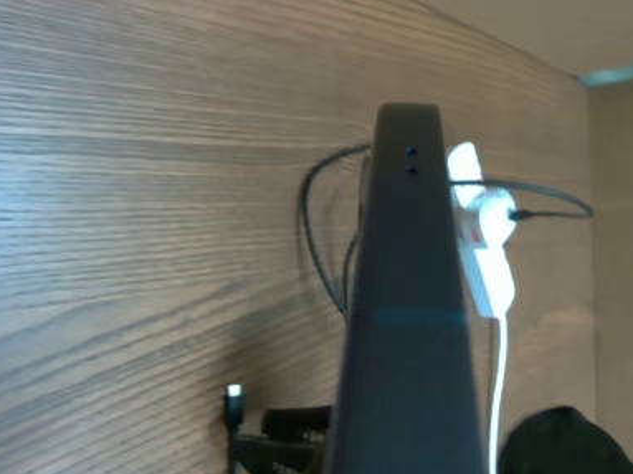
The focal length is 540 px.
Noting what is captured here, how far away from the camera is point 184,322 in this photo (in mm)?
354

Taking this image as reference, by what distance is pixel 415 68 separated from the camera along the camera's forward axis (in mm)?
545

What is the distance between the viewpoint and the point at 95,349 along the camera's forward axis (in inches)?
12.37

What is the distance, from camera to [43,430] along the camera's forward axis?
294 mm

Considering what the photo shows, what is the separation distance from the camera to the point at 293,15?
1.408 feet

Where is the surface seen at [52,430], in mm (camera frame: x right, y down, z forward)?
(-141, 104, 297)

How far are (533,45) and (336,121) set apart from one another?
0.401 m

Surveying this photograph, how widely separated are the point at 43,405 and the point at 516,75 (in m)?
0.665

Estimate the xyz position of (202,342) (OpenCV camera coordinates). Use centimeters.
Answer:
(-7.5, 7.1, 36.3)

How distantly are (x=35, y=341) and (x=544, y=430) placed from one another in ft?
0.874

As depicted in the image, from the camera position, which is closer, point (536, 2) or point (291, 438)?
point (291, 438)

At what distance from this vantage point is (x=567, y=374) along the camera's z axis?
2.730ft

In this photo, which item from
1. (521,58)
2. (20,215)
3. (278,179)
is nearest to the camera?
(20,215)

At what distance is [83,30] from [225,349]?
0.699 ft

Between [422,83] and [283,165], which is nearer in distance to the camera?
[283,165]

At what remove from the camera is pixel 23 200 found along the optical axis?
29.2 centimetres

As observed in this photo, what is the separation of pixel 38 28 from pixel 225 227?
0.506ft

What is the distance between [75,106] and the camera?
312 millimetres

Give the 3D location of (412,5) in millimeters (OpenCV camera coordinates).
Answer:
(98, -234, 545)

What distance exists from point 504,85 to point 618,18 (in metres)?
0.149

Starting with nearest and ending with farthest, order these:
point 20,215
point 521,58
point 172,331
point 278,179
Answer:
point 20,215 < point 172,331 < point 278,179 < point 521,58

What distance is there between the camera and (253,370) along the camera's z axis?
0.392m

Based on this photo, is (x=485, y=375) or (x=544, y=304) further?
(x=544, y=304)
